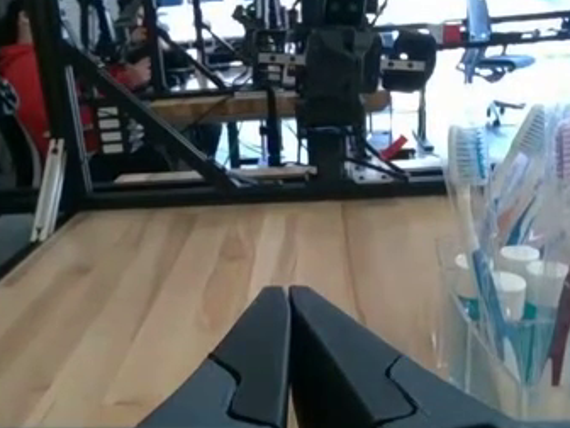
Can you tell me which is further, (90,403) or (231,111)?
(231,111)

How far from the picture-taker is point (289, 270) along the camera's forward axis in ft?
1.829

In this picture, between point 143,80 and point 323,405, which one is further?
point 143,80

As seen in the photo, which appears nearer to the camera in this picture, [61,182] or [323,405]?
[323,405]

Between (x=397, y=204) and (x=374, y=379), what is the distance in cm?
67.3

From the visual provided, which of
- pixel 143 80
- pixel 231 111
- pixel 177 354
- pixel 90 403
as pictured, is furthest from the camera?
pixel 143 80

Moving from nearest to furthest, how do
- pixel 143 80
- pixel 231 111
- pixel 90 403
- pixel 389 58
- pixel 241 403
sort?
pixel 241 403
pixel 90 403
pixel 389 58
pixel 231 111
pixel 143 80

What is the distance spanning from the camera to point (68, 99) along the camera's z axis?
0.724 meters

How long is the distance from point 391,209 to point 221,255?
9.20 inches

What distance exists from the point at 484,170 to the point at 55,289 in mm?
438

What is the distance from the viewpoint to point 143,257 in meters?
0.611

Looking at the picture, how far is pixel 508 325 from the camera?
28.3cm

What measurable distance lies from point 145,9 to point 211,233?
1.586m

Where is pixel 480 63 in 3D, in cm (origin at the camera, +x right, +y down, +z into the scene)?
(126.8, -97.9, 371.1)

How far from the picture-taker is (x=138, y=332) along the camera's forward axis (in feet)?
1.507

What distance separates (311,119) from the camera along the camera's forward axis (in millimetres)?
718

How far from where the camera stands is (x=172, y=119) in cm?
180.2

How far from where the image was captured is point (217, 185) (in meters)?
0.766

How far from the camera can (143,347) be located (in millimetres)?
436

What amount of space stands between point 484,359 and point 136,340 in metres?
0.272

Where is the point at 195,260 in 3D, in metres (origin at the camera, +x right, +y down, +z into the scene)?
(-0.098, 0.050, 0.593)

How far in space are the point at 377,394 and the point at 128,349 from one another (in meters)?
0.403

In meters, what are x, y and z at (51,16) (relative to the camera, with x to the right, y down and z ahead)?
(-0.298, -0.252, 0.684)
